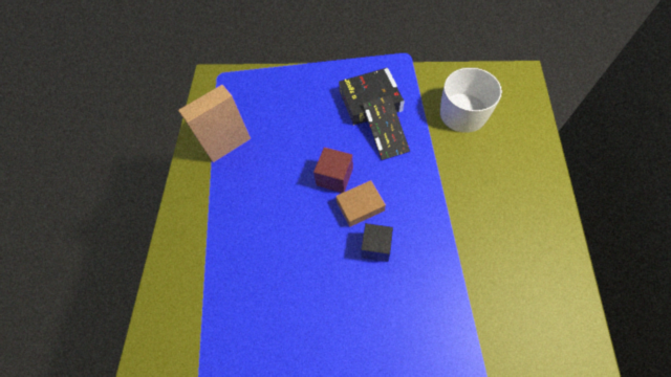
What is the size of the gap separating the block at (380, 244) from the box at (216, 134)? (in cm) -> about 28.4 cm
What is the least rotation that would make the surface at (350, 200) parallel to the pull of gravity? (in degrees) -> about 90 degrees
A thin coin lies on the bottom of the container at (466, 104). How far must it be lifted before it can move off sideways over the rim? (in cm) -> about 6.5 cm
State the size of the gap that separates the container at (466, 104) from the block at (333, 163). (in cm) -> about 19.2 cm
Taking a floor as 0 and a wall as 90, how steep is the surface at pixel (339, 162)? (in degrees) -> about 0 degrees
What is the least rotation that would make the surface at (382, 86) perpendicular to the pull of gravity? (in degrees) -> about 0 degrees
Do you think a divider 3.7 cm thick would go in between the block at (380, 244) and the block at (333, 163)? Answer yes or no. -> yes
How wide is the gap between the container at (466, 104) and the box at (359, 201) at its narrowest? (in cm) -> about 18.9 cm
